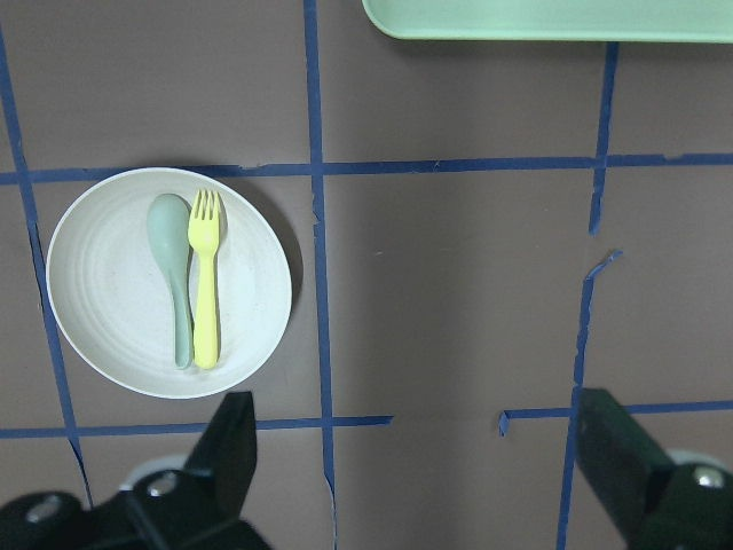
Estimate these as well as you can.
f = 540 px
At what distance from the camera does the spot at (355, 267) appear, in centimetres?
around 45.9 cm

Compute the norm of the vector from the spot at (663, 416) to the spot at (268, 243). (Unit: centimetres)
around 40.4 cm

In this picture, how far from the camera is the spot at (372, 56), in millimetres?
around 412 mm

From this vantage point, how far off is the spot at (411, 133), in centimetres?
around 42.9 cm

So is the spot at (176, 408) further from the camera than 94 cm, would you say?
no

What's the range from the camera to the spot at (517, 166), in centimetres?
around 44.0 cm

